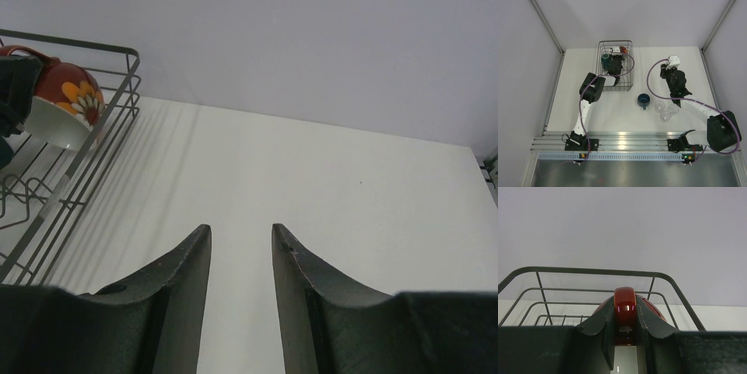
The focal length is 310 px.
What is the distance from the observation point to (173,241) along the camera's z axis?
378mm

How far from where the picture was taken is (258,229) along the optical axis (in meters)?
0.397

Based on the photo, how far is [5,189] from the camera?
0.395 meters

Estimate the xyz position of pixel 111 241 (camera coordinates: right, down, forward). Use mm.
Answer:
(-169, 63, 372)

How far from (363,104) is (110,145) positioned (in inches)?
15.89

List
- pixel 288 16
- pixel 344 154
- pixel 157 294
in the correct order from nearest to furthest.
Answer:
pixel 157 294
pixel 288 16
pixel 344 154

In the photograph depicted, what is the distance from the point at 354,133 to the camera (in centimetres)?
52.5

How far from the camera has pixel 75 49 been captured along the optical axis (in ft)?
1.604

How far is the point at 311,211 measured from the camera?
42.1cm

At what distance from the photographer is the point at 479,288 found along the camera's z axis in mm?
369

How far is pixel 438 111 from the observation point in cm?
48.2

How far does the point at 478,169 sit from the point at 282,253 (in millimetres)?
535

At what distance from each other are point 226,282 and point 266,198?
132mm

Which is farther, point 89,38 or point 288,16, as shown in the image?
point 89,38

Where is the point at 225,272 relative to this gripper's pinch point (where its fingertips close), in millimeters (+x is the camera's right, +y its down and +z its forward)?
(-24, 78, 210)

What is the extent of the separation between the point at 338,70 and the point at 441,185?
0.780 feet

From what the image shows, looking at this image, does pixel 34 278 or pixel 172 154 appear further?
pixel 172 154

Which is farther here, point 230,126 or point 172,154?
point 230,126

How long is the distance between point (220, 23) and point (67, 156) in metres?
0.294

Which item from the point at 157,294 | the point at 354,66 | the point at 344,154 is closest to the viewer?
the point at 157,294

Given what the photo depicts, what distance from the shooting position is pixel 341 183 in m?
0.454

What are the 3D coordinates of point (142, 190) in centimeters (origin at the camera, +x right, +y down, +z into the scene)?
(-14.7, 0.1, 42.1)

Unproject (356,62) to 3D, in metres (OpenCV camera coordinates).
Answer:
(0.155, -0.185, 0.440)

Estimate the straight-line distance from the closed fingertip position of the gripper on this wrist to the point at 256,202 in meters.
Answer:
0.274

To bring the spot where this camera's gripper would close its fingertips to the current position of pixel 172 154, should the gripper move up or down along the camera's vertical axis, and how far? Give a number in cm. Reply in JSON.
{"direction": "up", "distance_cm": 7.3}

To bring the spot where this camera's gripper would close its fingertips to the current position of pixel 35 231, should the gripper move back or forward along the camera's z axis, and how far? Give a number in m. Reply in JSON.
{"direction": "forward", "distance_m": 0.125}

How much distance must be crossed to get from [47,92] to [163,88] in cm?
21.7
